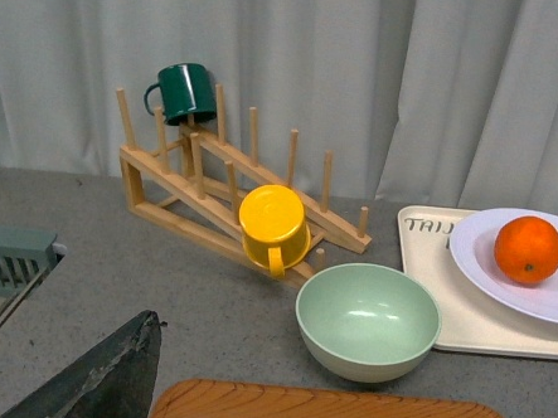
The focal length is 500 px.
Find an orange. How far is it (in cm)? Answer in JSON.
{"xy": [527, 242], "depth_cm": 55.8}
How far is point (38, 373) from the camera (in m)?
0.46
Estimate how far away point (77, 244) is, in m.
0.63
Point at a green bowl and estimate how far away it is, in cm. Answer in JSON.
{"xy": [370, 324], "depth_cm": 52.1}
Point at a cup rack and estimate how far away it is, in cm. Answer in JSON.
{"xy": [350, 236], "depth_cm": 64.1}
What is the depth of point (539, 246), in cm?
55.4
